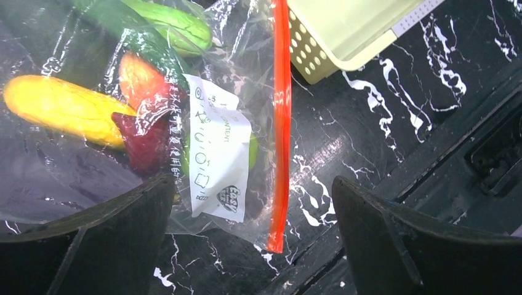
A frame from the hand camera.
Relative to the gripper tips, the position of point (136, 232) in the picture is lower.
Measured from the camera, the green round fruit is 20.0 centimetres away.
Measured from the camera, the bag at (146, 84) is 22.1 centimetres away.
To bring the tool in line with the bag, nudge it left.
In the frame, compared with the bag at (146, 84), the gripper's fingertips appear lower.
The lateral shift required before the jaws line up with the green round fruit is 0.1 centimetres to the right.
